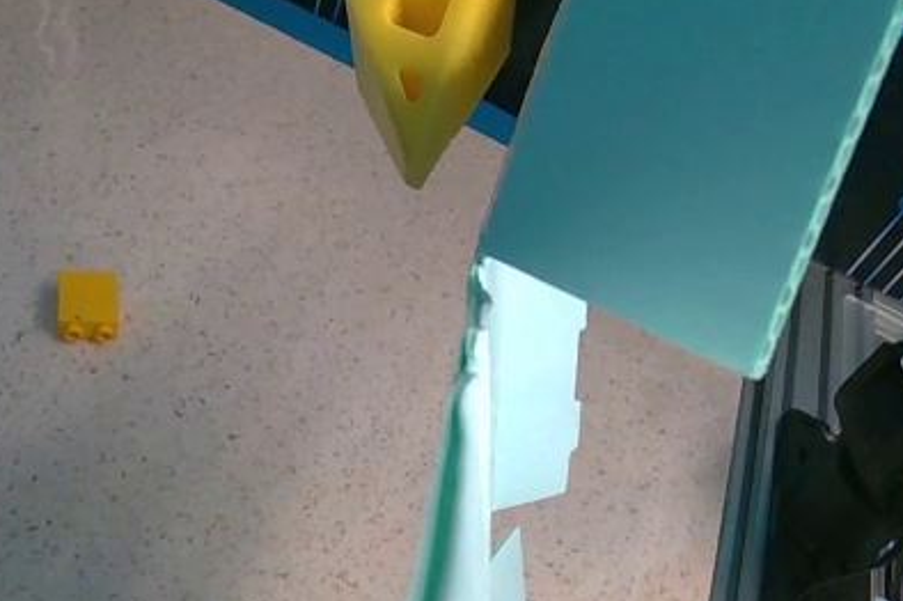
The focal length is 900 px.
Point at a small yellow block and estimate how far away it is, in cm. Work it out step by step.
Pixel: (88, 306)
Endpoints: (56, 306), (120, 306)
Size in pixels = 120 - 56 = 64 px
Physical size ≈ 3.3 cm
Depth = focal length × physical size / size in pixels = 900 × 3.3 / 64 = 46.4 cm
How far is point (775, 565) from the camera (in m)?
0.551
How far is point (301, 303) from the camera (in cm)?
57.0
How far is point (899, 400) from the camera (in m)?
0.484
